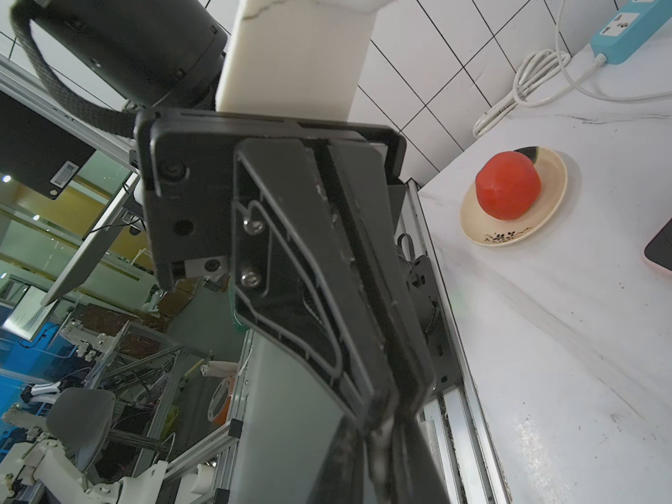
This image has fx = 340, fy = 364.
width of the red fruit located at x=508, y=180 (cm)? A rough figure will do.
7 centimetres
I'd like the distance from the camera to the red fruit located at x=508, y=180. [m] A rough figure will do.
0.41 metres
